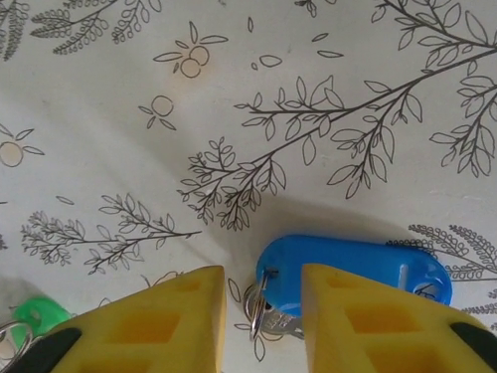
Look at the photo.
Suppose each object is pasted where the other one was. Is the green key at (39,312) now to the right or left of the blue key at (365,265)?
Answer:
right
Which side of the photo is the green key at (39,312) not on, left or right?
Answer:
right
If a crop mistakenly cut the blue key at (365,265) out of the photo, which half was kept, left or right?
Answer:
left
